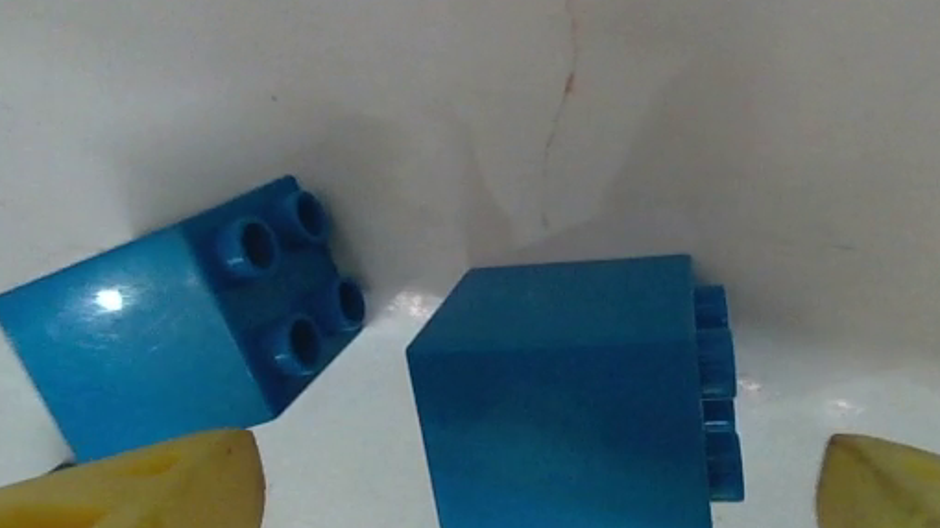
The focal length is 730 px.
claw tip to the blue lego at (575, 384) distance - 1.2 cm
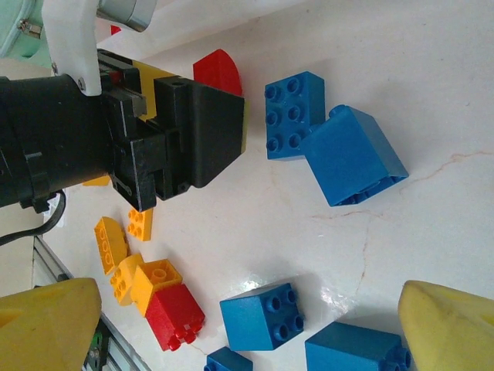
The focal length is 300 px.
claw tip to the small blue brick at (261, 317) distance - 9.5 cm
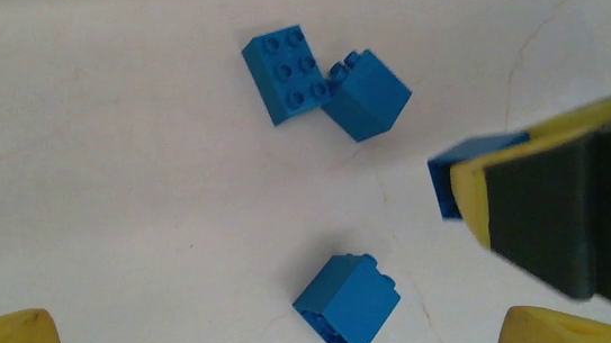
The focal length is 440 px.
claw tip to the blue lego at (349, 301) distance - 13.5 cm
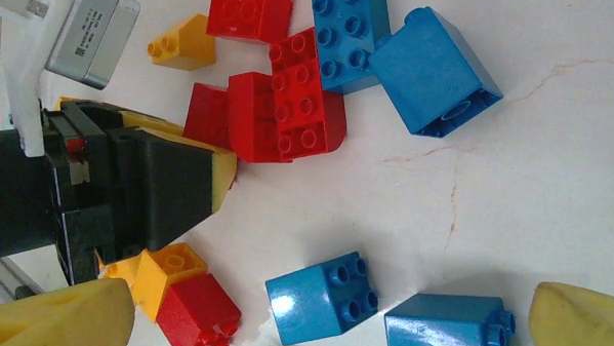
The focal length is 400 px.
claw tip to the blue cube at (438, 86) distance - 8.9 cm
